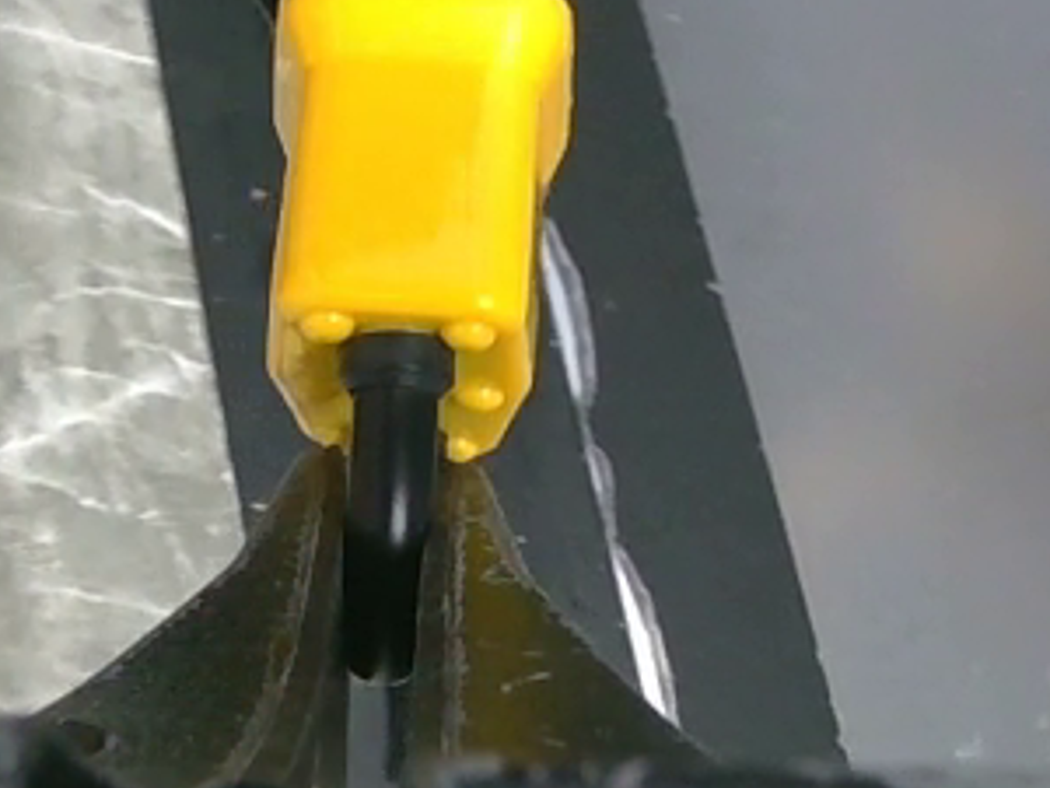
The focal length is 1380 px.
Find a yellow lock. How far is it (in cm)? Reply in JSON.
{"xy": [421, 96], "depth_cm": 12.3}
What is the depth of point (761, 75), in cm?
44.4
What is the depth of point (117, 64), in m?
0.40
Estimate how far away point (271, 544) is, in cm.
11.5
